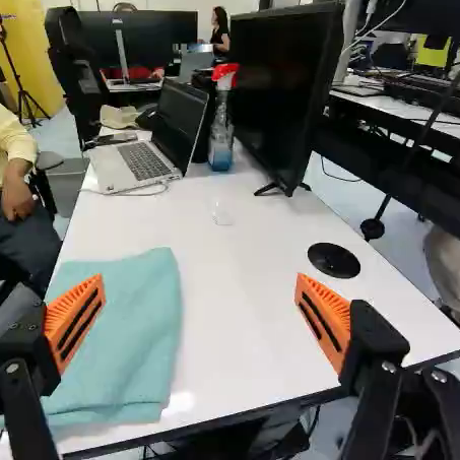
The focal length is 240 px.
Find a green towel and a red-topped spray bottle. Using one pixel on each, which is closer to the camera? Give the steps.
Green towel: at (130, 353), depth ≈ 30.4 cm
Red-topped spray bottle: at (223, 121), depth ≈ 66.3 cm
Comparison: 30.4 < 66.3
Closer to the camera: green towel
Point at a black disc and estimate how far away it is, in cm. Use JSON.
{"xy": [335, 260], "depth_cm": 44.2}
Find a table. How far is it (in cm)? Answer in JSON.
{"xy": [268, 328], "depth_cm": 34.3}
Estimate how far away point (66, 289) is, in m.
0.384
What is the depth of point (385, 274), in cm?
41.7
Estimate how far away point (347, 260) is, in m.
0.442
